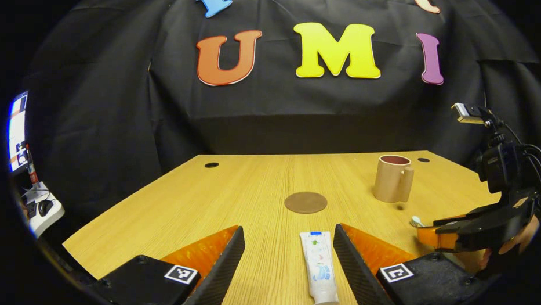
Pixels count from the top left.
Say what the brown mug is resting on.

The wooden table

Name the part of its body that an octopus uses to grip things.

An octopus grips things with the suckers on its arms.

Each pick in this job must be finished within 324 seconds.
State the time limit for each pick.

Each pick must be finished within 324 seconds.

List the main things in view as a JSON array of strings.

["wooden table", "mug", "round coaster", "white tube", "gripper fingers", "robot arm", "black backdrop", "colourful letters"]

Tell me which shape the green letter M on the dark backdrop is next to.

The M is yellow, not green; it's between the orange U and the purple I.

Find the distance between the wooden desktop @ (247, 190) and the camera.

approximately 43.6cm

